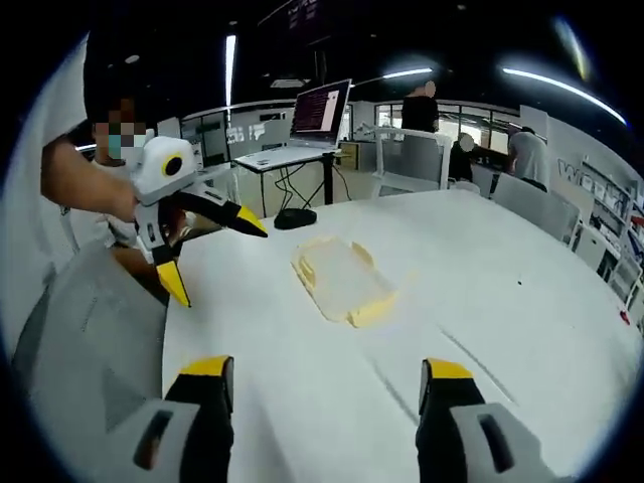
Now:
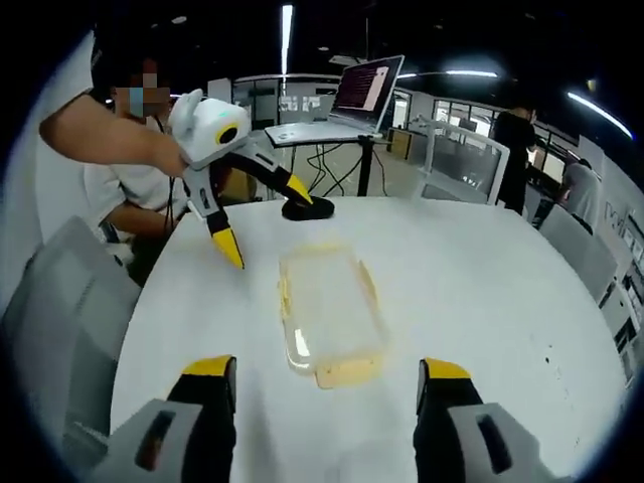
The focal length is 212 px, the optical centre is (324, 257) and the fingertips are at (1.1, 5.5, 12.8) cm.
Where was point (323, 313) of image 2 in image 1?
[337, 281]
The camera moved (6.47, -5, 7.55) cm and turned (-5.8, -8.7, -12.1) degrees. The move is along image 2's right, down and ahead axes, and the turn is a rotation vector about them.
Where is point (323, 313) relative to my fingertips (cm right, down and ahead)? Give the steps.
Match in image 1: (337, 281)
Lens distortion: small
With the camera's turn undone = (337, 281) rotated by (5.8, 8.7, 12.1) degrees = (366, 265)
Parallax in y = 265 − 313 = -48 px
Pixels from centre = 265 − 257 = 8 px
Depth = (focal length × move down − pixels from centre × move ahead) / parallax = (212 × (-5) − 8 × 7.55) / (-48) = (-1060 − 60.4) / (-48) = -1120.4 / (-48) = 23.3 cm
Right of the camera = (x − centre x) × depth / focal length = (323 − 324) × 23.3 / 212 = -0.1 cm
Down from the camera = (y − centre y) × depth / focal length = (313 − 257) × 23.3 / 212 = 6.2 cm
Offset = (right, down, depth) − fingertips = (-0.1, 6.2, 23.3) − (1.1, 5.5, 12.8) = (-1.2, 0.7, 10.5) cm
Is that point where the fingertips would close? no
